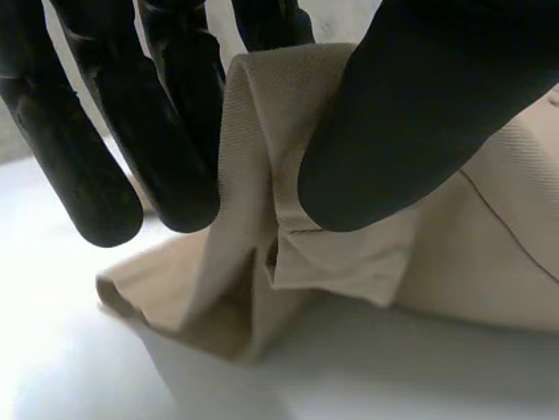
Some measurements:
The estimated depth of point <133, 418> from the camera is 0.281 m.
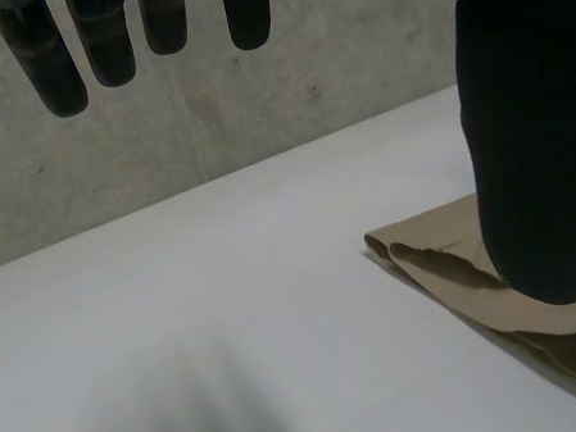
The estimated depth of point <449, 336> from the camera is 0.366 m.
